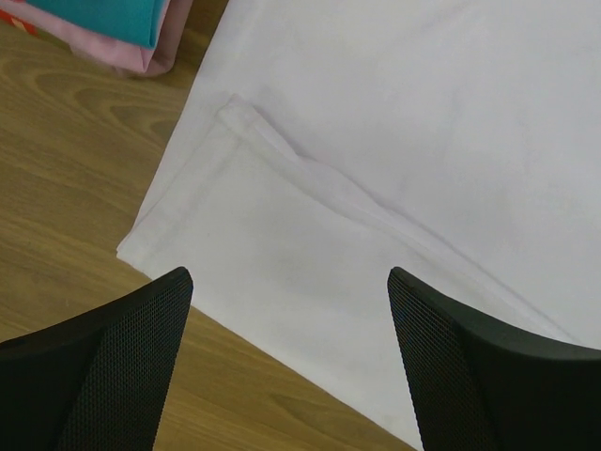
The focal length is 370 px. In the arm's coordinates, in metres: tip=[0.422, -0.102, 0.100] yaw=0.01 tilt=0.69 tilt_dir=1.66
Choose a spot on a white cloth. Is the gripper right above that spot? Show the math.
White cloth: pixel (455, 108)
Spot straight below the gripper: (302, 236)
Offset right in the picture ≈ 0.088 m
Offset up in the picture ≈ 0.075 m
Picture right, in the arm's axes = (cos(yaw), sin(yaw)) = (cos(0.01), sin(0.01)) = (1.000, 0.010)
Picture up, in the arm's axes = (-sin(yaw), cos(yaw)) = (-0.010, 1.000)
Move = offset right · picture right + offset up · picture up = 0.088 · (1.000, 0.010) + 0.075 · (-0.010, 1.000) = (0.087, 0.076) m
Target = tip + move = (0.422, -0.102) + (0.087, 0.076) = (0.509, -0.026) m
Length of the move = √(0.087² + 0.076²) = 0.116 m
Lined up (within 0.02 m)? 0.116 ≥ 0.02, so no
